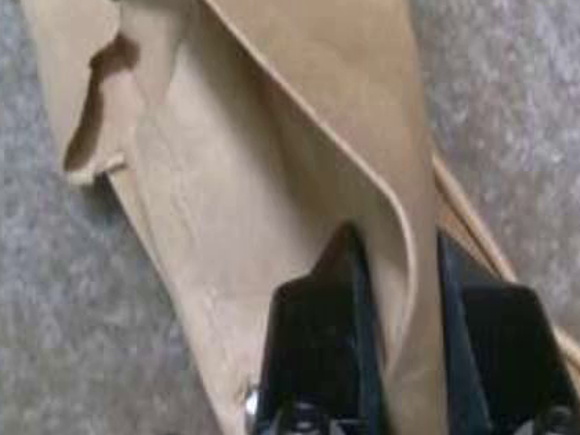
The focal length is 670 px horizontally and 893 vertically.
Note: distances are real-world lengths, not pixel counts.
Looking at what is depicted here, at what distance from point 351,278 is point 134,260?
4.17 inches

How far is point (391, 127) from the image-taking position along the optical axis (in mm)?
120

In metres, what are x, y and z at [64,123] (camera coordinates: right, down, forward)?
(-0.060, -0.019, 0.186)

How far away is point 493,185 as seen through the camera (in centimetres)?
22.5

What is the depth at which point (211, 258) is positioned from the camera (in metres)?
0.17

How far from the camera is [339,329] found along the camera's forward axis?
0.11m

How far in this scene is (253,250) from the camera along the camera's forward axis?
16.3 cm

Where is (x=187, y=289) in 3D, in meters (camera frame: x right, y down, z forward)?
(-0.025, 0.014, 0.168)

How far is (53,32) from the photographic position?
0.19 meters

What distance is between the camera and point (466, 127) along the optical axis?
0.759 feet

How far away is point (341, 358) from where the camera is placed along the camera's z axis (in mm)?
101

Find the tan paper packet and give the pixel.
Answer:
(253, 51)
